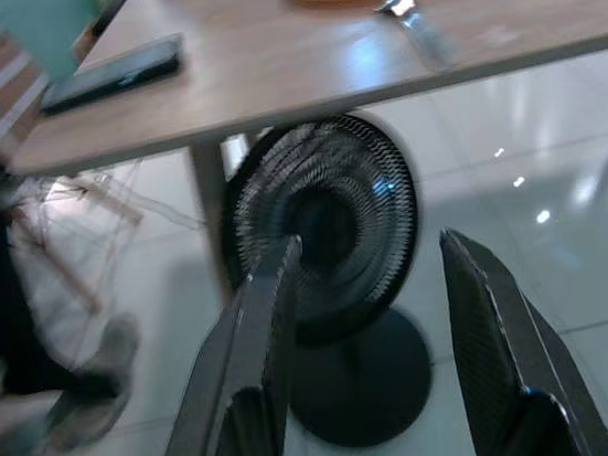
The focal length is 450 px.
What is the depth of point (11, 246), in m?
0.788
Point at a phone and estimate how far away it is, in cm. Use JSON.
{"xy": [153, 61], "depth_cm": 48.6}
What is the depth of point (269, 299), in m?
0.081
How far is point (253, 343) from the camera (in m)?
0.071
